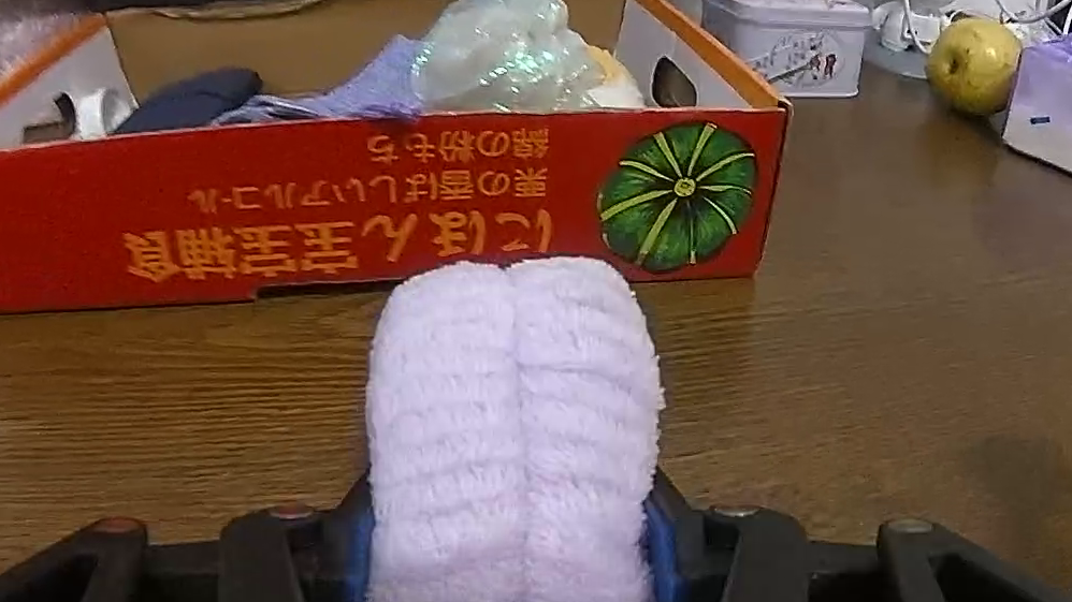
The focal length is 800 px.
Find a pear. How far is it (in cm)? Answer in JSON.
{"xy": [970, 62], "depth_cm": 45.4}
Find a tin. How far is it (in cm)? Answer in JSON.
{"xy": [790, 47], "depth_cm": 47.1}
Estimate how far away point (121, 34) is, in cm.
42.2
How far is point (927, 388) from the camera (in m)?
0.242
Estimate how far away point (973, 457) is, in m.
0.213
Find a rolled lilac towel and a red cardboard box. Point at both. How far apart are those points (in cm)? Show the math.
Rolled lilac towel: pixel (513, 423), depth ≈ 12.4 cm
Red cardboard box: pixel (348, 219), depth ≈ 26.4 cm
Difference across the image ≈ 7.0 cm
Depth difference = 26.4 − 12.4 = 14.0 cm
Total distance = √(difference across the image² + depth difference²) = √(7.0² + 14.0²) = 15.7 cm
